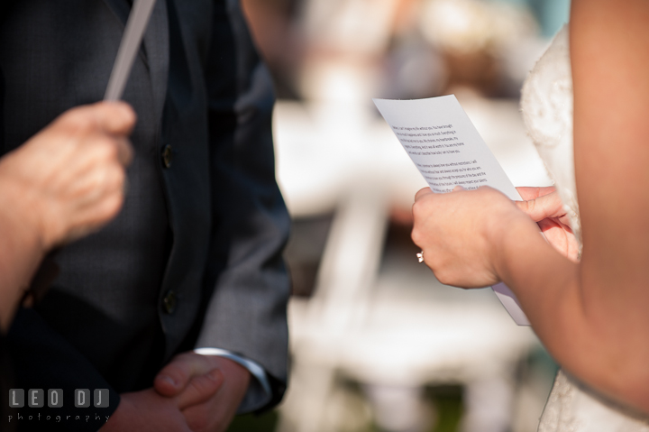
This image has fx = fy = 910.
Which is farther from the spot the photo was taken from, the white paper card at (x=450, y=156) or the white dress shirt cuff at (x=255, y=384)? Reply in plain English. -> The more distant is the white dress shirt cuff.
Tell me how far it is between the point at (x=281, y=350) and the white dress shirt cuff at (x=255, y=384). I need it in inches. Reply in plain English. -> Approximately 1.7 inches.
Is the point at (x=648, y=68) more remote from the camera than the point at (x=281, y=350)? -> No
